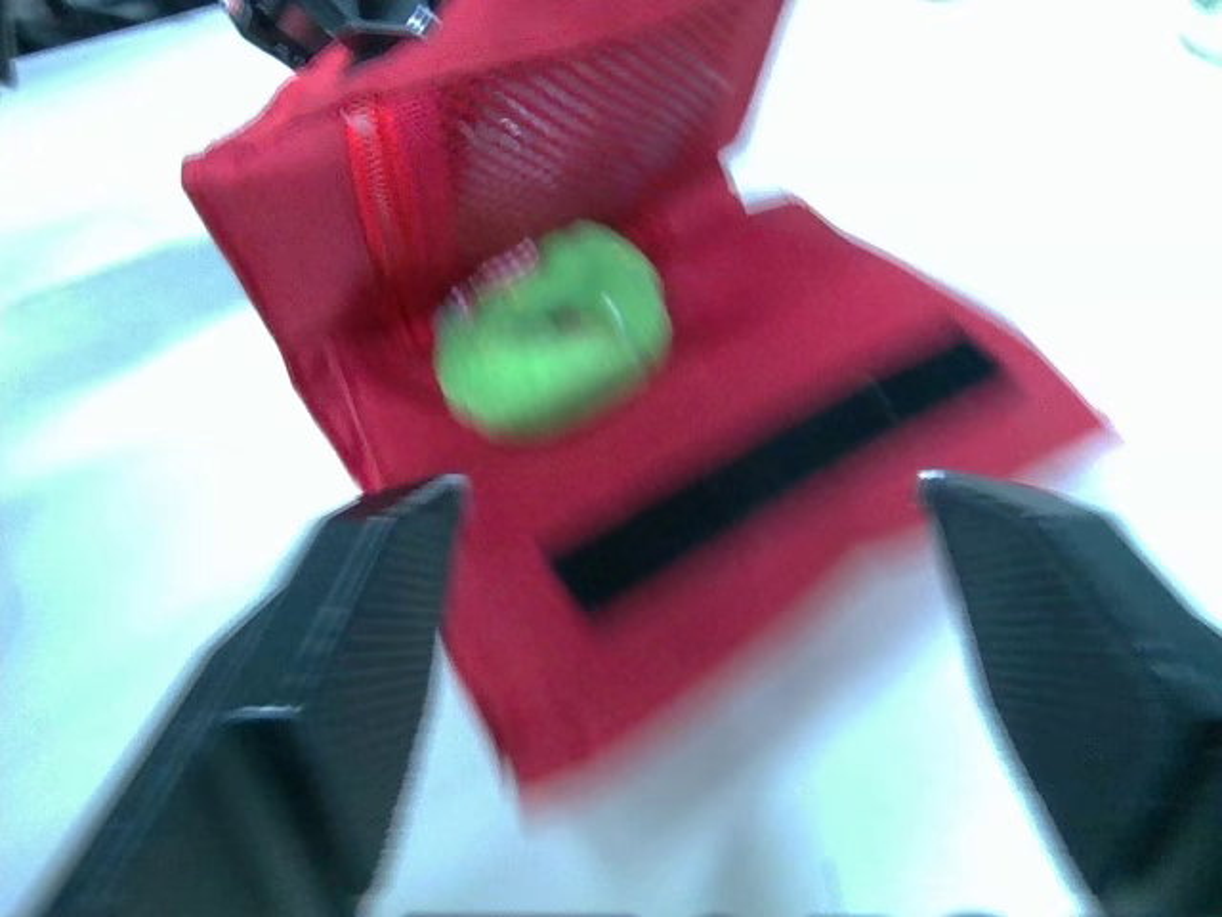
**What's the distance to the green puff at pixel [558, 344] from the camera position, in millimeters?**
roughly 197 mm

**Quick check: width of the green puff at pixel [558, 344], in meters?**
roughly 0.044 m

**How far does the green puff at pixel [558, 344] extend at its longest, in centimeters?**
roughly 6.9 cm

